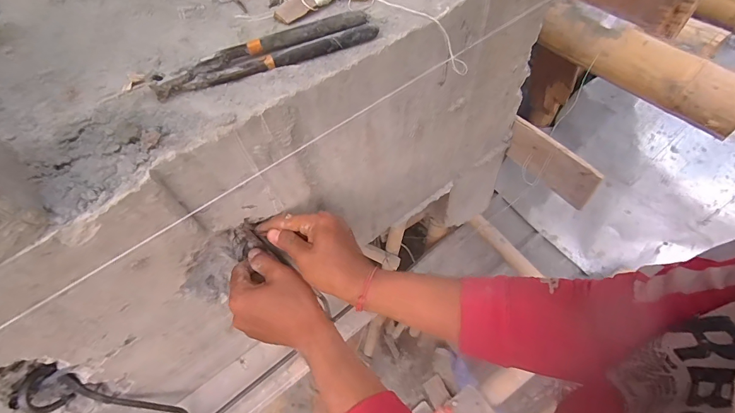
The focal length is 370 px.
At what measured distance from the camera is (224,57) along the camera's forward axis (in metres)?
0.360

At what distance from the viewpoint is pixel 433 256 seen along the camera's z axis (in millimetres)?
1751

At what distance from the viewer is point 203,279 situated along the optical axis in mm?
445

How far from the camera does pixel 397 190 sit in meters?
0.599

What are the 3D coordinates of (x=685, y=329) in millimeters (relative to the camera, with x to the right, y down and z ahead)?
(209, 81, 244)

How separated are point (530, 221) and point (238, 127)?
155.2cm

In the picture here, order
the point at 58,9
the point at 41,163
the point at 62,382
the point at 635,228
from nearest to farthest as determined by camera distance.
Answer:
the point at 41,163 → the point at 62,382 → the point at 58,9 → the point at 635,228

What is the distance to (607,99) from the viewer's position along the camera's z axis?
1.323 metres

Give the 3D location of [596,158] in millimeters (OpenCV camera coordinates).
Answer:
(837, -175, 1349)

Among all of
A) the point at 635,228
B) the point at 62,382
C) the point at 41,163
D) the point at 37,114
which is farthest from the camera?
the point at 635,228

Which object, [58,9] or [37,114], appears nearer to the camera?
[37,114]

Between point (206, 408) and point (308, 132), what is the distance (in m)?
0.447

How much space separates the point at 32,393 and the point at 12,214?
0.235 m

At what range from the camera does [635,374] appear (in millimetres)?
287

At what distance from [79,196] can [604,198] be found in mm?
1507

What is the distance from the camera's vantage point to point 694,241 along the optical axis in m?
1.232

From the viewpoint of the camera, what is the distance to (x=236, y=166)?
0.358m

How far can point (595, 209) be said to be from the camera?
137.0 centimetres

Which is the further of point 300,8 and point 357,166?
point 357,166

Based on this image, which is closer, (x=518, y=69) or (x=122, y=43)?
(x=122, y=43)

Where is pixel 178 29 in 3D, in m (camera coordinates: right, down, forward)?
(-0.206, -0.194, 0.411)

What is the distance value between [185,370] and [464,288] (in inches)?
15.34

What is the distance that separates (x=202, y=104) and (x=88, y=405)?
0.370 metres
